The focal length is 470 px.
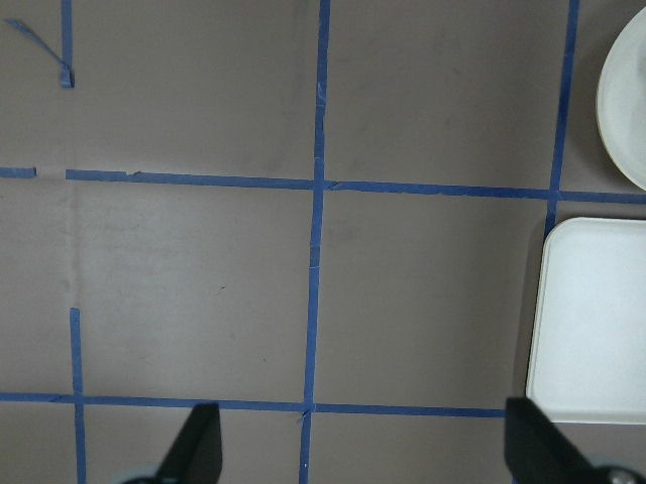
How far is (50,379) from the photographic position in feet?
1.635

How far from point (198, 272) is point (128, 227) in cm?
8.3

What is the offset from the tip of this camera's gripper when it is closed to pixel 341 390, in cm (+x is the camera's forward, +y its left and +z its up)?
(34.5, -0.3, -10.5)

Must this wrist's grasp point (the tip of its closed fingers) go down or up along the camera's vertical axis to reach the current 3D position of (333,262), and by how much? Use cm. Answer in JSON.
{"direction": "up", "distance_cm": 3.5}

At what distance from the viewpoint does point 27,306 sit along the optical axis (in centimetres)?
48.5

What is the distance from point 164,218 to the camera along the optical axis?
47.2cm

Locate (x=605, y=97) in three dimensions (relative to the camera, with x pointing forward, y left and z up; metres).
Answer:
(0.448, -0.266, 0.137)

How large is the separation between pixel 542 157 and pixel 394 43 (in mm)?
187

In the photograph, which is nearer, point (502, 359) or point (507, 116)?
point (507, 116)

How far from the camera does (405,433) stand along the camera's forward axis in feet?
1.688

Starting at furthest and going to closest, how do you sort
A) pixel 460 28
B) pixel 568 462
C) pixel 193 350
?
pixel 193 350 > pixel 460 28 > pixel 568 462

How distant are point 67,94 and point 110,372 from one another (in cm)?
28.8

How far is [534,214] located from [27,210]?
51.4cm

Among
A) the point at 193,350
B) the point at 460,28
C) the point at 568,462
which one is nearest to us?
the point at 568,462

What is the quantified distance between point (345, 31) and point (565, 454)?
0.420 meters

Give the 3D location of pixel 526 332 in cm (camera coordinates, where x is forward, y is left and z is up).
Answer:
(49.8, -21.1, -10.0)

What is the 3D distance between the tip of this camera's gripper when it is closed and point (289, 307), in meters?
0.334

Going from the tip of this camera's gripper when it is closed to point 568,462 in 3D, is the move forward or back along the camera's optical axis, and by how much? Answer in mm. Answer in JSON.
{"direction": "back", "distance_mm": 49}

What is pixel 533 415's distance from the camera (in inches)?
5.16

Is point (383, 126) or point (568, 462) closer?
point (568, 462)

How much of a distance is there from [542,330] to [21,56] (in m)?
0.592

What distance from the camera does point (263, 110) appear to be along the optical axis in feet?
1.501

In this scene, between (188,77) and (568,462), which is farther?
(188,77)

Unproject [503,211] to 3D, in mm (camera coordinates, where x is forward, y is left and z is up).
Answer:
(477, -178, 28)

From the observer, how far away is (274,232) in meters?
0.477

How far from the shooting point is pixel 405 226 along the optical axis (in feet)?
1.568

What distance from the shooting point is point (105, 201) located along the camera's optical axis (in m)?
0.468
